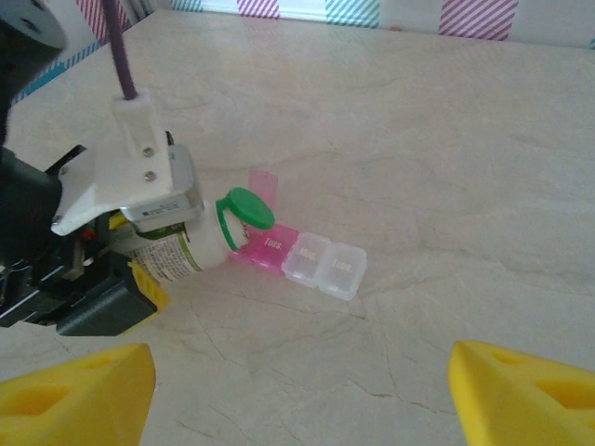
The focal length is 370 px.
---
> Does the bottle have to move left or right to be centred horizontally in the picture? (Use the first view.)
right
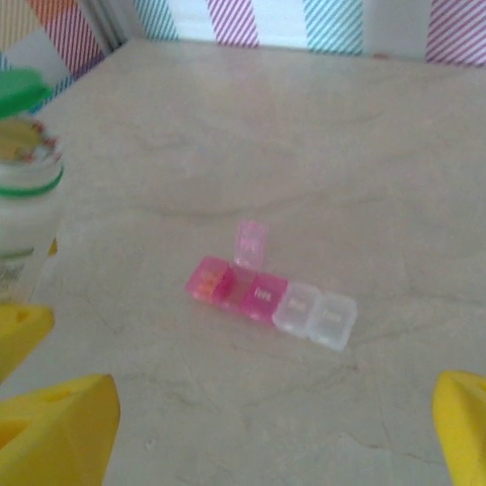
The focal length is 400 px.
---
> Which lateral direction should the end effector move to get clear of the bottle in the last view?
right
